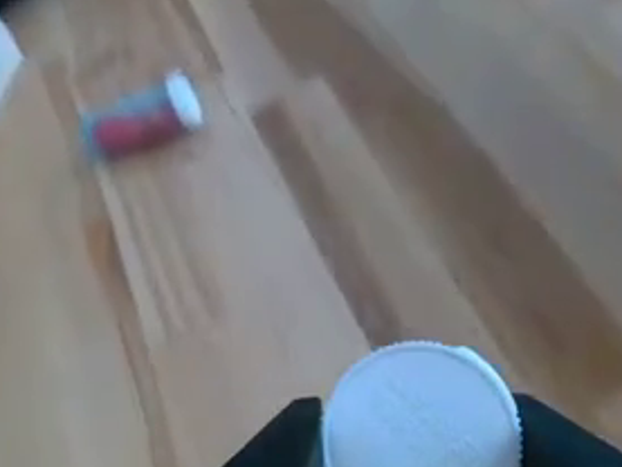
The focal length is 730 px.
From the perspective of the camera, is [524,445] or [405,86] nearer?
[524,445]

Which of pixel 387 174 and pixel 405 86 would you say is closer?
pixel 387 174

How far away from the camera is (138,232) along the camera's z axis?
14.48 inches

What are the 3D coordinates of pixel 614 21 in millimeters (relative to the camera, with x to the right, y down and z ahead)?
(148, -103, 356)

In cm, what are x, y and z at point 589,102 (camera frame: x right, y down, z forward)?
(12.7, -5.9, 33.0)

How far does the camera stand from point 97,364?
0.324 m

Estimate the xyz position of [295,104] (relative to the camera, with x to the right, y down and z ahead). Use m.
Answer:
(-0.008, -0.067, 0.389)

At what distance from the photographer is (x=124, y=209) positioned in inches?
14.95

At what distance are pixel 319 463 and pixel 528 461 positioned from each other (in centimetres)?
2.5

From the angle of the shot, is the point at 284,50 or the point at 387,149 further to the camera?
the point at 284,50

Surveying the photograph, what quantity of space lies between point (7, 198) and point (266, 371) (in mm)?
205

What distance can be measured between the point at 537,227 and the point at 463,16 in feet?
0.475

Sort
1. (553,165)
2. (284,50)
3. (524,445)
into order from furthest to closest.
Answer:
(284,50), (553,165), (524,445)

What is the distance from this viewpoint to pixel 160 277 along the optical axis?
345mm

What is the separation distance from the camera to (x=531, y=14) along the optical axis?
0.375 metres

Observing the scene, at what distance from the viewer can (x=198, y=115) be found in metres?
0.400

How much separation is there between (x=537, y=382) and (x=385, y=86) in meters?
0.180

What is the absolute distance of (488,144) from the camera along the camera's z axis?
33.3 centimetres

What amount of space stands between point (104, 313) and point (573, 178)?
0.720ft

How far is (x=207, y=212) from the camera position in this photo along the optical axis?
0.362 meters

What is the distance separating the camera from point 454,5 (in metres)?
0.398

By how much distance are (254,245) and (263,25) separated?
0.160 metres

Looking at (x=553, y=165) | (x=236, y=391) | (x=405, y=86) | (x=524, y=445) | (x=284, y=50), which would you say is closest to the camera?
(x=524, y=445)
